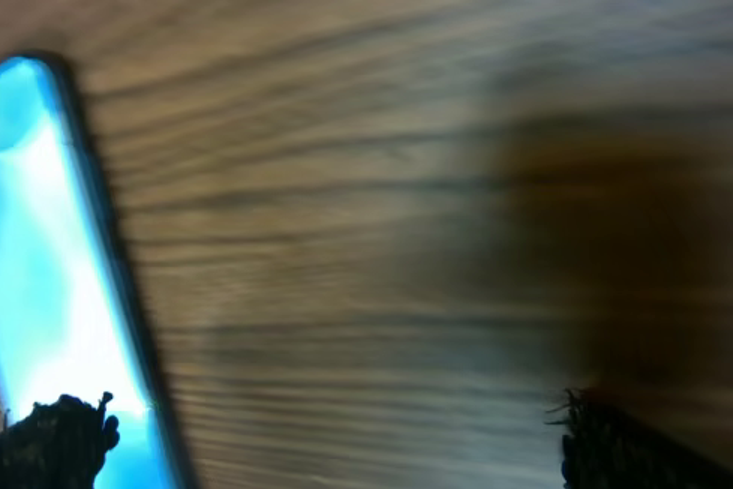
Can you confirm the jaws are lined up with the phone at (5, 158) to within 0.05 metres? No
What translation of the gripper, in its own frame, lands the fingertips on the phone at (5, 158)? Left by 0.100 metres, up by 0.036 metres and forward by 0.066 metres
